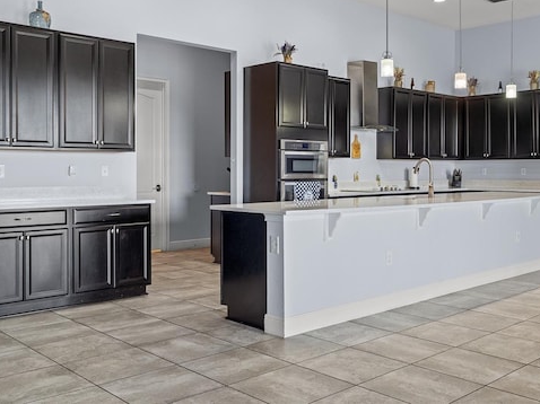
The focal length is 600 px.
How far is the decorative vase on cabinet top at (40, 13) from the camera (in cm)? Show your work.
Opposite edges: (39, 0), (39, 27)
Real size ≈ 24.4 cm
Apparent size = 27 − 0 = 27 px
Distance = focal length × real size ÷ apparent size = 600 × 24.4 ÷ 27 = 542.2 cm
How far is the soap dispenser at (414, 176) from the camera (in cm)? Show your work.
Opposite edges: (413, 167), (413, 188)
Real size ≈ 32.4 cm
Apparent size = 188 − 167 = 21 px
Distance = focal length × real size ÷ apparent size = 600 × 32.4 ÷ 21 = 925.7 cm
